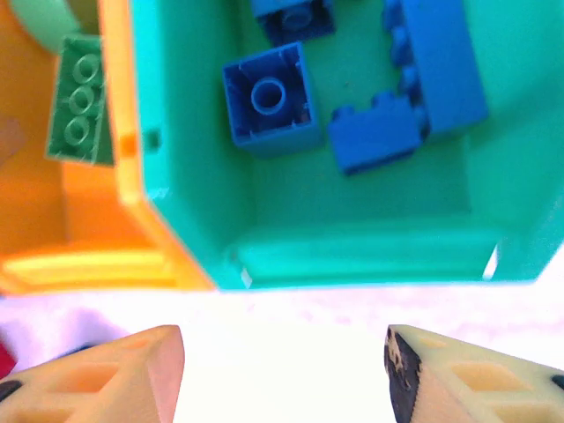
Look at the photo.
how far do I still have to push forward to be even with the small blue brick seen at column 374, row 137
Use cm. Answer in a sentence.
Answer: The small blue brick seen at column 374, row 137 lies ahead of the gripper tips, along the gripper axis, by 6.1 centimeters.
Should the TCP slide left or right to align with the small blue brick seen at column 374, row 137? Answer in a sentence.
Answer: From the hand's current position, the small blue brick seen at column 374, row 137 is to the right.
Determine the axial distance between the fingertips and the orange-yellow bin seen at column 100, row 255. Use cm. Answer in a sentence.
Answer: The forward offset of the orange-yellow bin seen at column 100, row 255 from the gripper's fingertips along the tool axis is 6.0 centimeters.
What's the lateral misalignment of the orange-yellow bin seen at column 100, row 255 relative to the jaws? Use cm. Answer in a sentence.
Answer: Compared with the fingertips, the orange-yellow bin seen at column 100, row 255 sits off to the side by 8.0 centimeters left.
The small blue brick seen at column 374, row 137: how far above or below the gripper axis, as the wrist camera sees it? Use cm. Answer in a sentence.
Answer: The tool-frame vertical offset from the gripper line to the small blue brick seen at column 374, row 137 comes out to 4.1 centimeters up.
